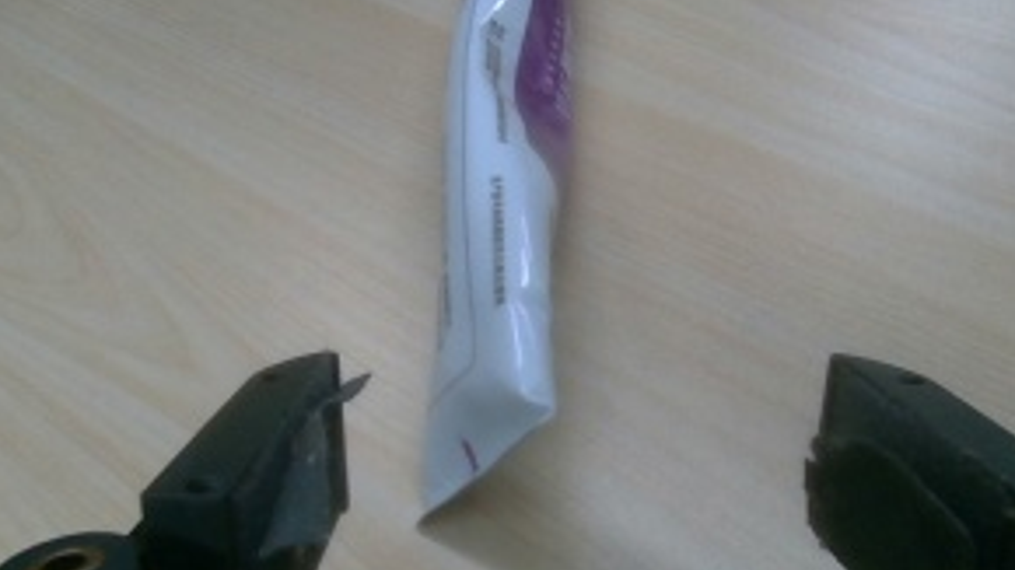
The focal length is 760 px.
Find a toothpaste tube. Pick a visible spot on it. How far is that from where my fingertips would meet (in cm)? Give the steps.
Where the fingertips would meet: at (569, 393), depth ~ 11.2 cm
Toothpaste tube: at (509, 124), depth ~ 16.2 cm
Ahead = object depth - fingertip depth = 16.2 - 11.2 = 5.0 cm
Right of the fingertips ~ -0.9 cm
Down from the fingertips ~ -5.4 cm
Distance = sqrt(ahead**2 + right**2 + down**2) = sqrt(5.0**2 + (-0.9)**2 + (-5.4)**2) = 7.4 cm
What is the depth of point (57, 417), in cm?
17.5
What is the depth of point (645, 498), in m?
0.151
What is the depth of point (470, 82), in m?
0.170
